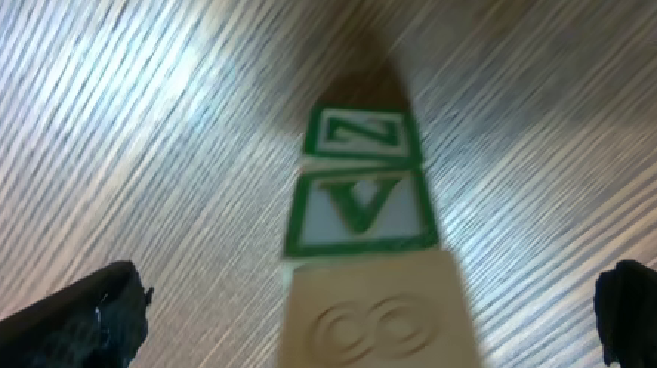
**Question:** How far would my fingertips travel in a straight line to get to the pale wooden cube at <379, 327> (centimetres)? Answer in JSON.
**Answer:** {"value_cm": 2.4}

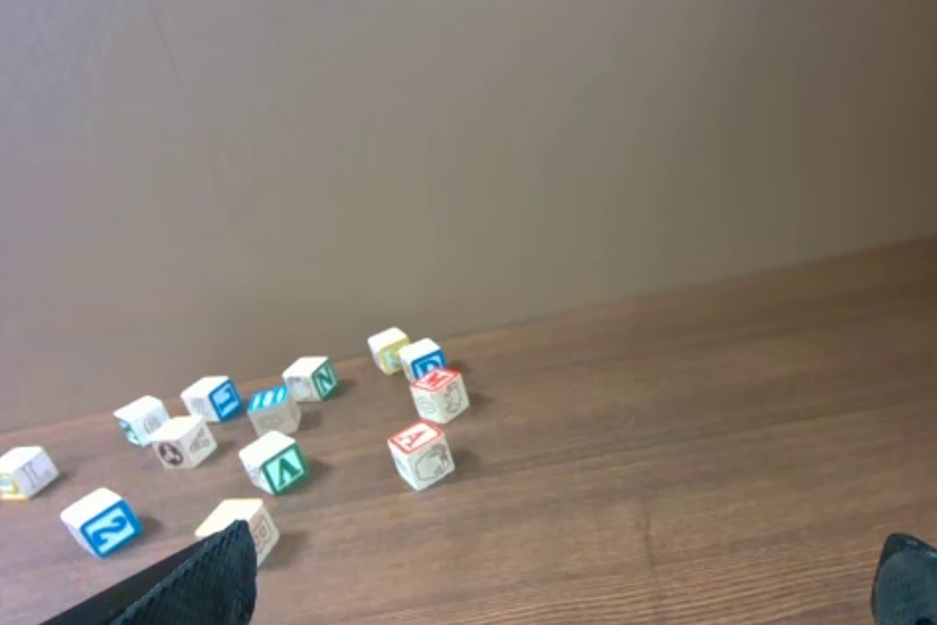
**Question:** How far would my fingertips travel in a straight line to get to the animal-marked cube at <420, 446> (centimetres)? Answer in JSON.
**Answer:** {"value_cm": 34.3}

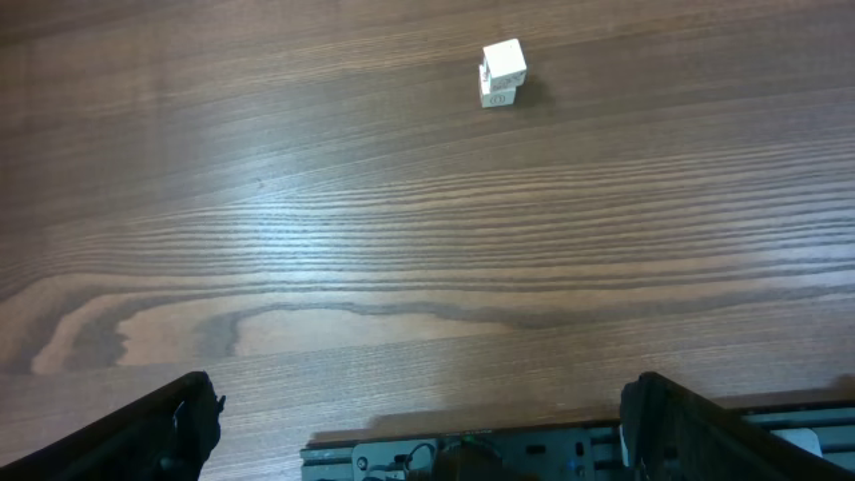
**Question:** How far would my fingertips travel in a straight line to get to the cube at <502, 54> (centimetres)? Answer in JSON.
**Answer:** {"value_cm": 33.4}

